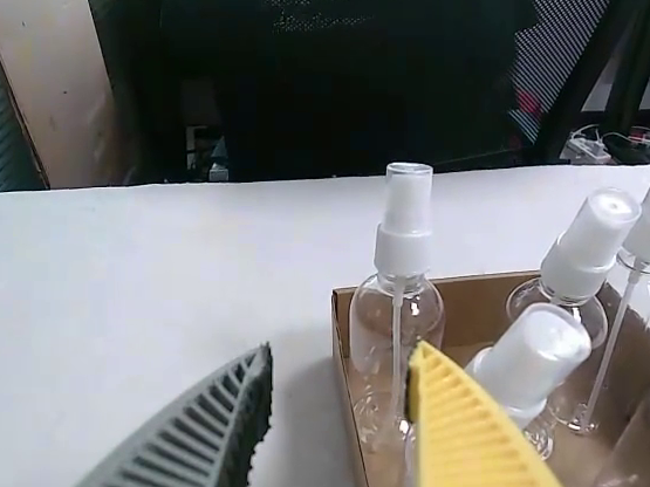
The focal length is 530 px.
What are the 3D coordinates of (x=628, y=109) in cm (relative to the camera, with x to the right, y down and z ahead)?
(86.9, -38.4, 153.6)

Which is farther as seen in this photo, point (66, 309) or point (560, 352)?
point (66, 309)

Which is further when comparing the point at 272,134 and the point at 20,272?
the point at 272,134

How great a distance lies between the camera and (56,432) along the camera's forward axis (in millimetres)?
293

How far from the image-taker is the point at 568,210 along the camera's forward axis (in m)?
0.47

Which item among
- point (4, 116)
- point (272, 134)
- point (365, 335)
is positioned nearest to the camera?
point (365, 335)

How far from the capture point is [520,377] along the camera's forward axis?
14.5cm

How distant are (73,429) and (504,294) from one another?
0.26 meters

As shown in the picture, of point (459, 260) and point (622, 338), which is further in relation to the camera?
point (459, 260)

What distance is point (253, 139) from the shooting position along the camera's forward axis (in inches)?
26.64

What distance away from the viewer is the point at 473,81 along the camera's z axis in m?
0.61

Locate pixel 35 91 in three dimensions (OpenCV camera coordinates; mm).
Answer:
(-603, -316, 1094)

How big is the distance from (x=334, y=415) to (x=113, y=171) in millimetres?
1316

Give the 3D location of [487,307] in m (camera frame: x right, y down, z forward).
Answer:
(0.098, 0.038, 0.320)

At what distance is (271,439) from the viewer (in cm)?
28.9

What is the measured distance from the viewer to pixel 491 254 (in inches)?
16.64

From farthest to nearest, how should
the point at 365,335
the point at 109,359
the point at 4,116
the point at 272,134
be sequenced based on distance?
the point at 4,116 → the point at 272,134 → the point at 109,359 → the point at 365,335

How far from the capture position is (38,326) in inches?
14.29

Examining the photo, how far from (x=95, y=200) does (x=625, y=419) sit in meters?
0.46

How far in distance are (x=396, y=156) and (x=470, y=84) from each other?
0.12 meters

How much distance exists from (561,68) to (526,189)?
0.20 meters

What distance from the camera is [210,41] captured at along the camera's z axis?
22.40 inches

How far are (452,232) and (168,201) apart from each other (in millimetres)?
262
